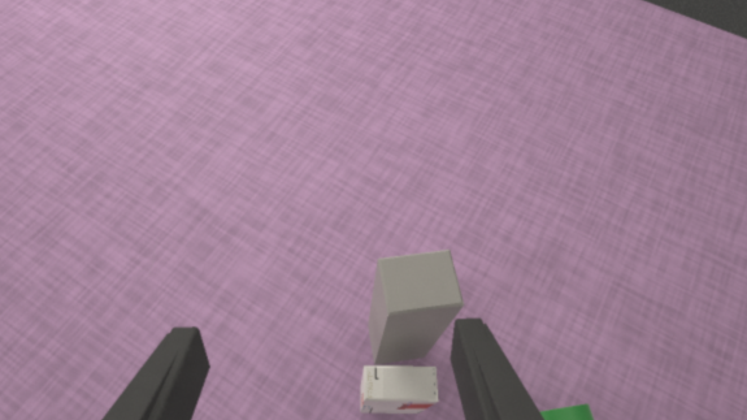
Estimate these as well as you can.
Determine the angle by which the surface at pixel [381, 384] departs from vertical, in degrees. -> 90°
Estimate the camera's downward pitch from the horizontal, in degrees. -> 60°
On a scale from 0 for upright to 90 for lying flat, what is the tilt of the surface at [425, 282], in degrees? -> 90°
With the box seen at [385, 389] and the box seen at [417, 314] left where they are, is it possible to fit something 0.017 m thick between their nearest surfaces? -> nope
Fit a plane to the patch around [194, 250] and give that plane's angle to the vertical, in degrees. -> 90°
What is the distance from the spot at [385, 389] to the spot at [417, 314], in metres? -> 0.037 m
